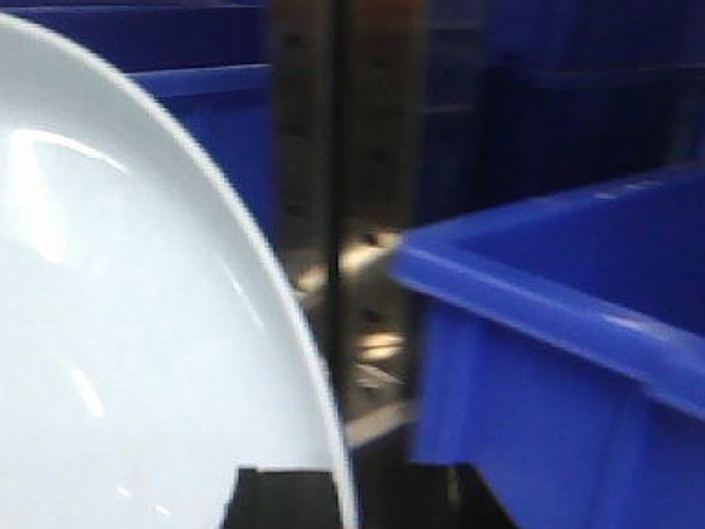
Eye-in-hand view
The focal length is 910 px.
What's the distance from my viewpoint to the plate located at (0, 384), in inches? 5.9 inches
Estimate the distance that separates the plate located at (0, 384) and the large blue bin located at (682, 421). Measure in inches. 7.6 inches
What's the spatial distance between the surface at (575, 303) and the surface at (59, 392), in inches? 6.9 inches
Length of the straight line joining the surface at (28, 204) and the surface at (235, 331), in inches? 1.6 inches
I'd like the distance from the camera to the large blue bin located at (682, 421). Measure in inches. 10.4 inches
